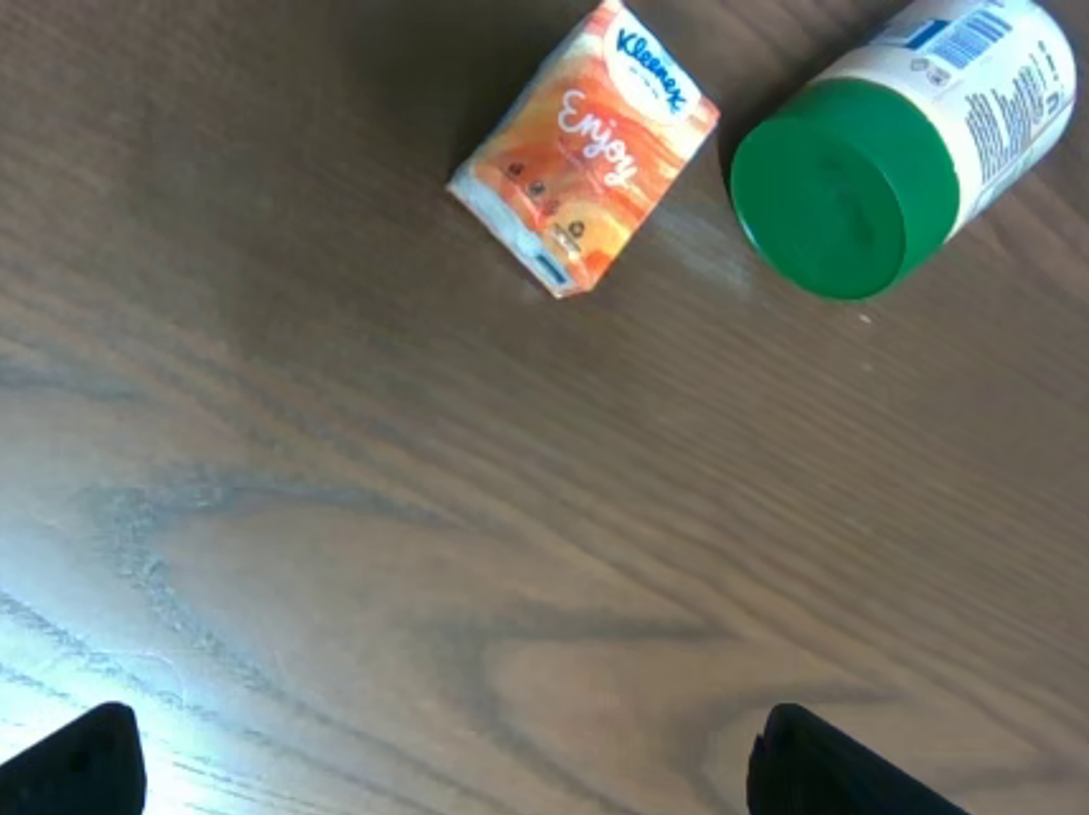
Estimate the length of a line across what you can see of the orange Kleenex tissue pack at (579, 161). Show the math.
Physical size ≈ 7.5 cm
Opposite edges: (510, 247), (667, 54)
Apparent size = √((667 − 510)² + (247 − 54)²) = 249 px
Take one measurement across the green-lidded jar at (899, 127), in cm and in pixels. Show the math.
Physical size ≈ 6.1 cm
Opposite edges: (844, 60), (972, 217)
Apparent size = √((972 − 844)² + (217 − 60)²) = 203 px
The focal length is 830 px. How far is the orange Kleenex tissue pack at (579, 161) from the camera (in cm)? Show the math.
Distance from the camera = focal length × physical size ÷ apparent size = 830 × 7.5 ÷ 249 = 25.0 cm
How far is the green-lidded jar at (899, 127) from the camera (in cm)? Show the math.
Distance from the camera = focal length × physical size ÷ apparent size = 830 × 6.1 ÷ 203 = 24.9 cm
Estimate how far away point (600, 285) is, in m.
0.276
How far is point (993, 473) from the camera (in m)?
0.330
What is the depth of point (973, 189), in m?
0.240
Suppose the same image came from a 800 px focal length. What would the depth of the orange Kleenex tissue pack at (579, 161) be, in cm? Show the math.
Distance from the camera = focal length × physical size ÷ apparent size = 800 × 7.5 ÷ 249 = 24.1 cm
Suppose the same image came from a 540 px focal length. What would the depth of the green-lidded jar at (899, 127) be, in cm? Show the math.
Distance from the camera = focal length × physical size ÷ apparent size = 540 × 6.1 ÷ 203 = 16.2 cm
